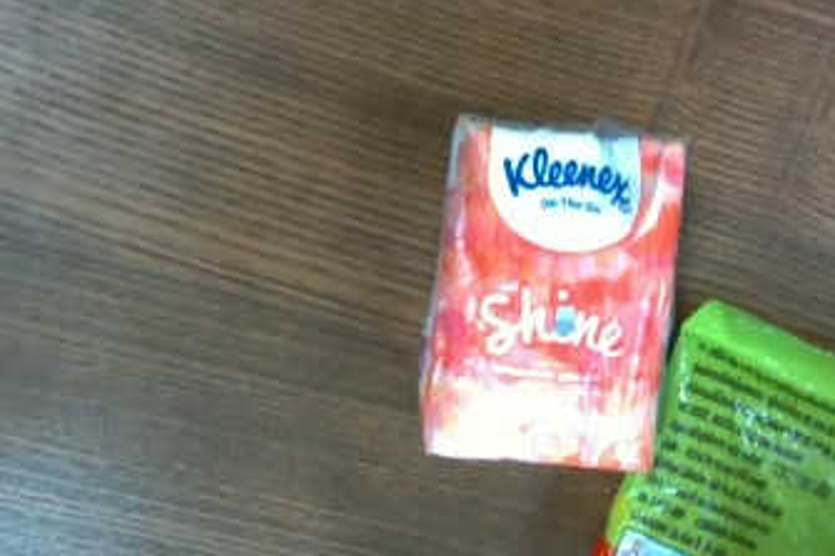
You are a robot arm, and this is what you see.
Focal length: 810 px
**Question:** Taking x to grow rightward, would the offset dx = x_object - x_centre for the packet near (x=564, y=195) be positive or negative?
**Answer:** Positive.

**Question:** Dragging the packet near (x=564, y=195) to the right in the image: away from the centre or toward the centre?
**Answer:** Away from the centre.

